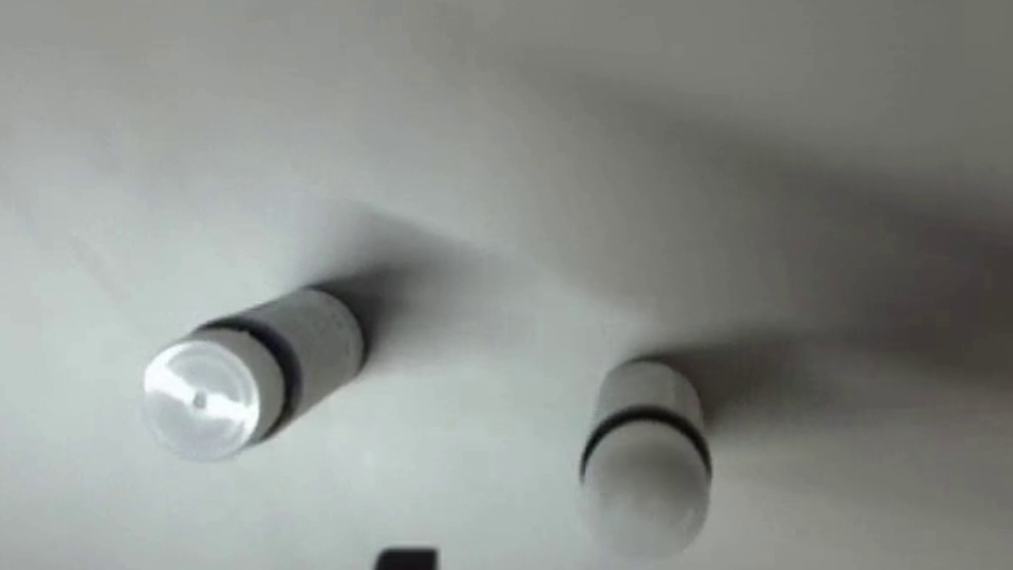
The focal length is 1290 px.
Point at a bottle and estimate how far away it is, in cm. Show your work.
Position in the image: (251, 369)
Opposite edges: (226, 318), (282, 429)
Apparent size = √((282 − 226)² + (429 − 318)²) = 124 px
Real size ≈ 2.2 cm
Depth = focal length × real size ÷ apparent size = 1290 × 2.2 ÷ 124 = 22.9 cm
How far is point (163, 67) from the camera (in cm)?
28.4
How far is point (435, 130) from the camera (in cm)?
28.2
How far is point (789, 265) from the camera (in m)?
0.282
